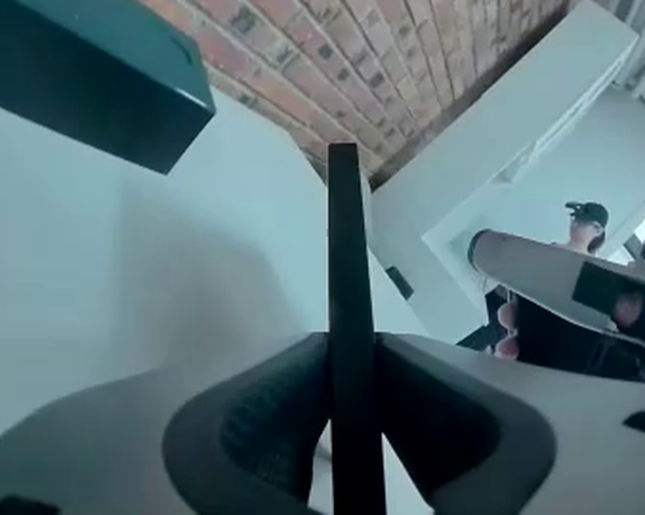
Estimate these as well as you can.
Along the viewing direction, how far away is the surface at 184,344 in m? Tell me briefly. -> It's roughly 0.151m from the lens.
Looking at this photo, what's the depth of the surface at 472,292 in m? Tell me briefly. -> Roughly 0.992m from the viewpoint.
Straight-line distance, the surface at 172,84 to the surface at 155,184 in m? Tell me briefly. -> Estimated: 0.076m.
At what distance from the camera does the surface at 428,12 appear in m? Tell me briefly. -> Estimated at 0.486m.
Of the two, the surface at 172,84 and the surface at 518,128, which one is farther back? Tell me briefly. -> The surface at 518,128 is farther.
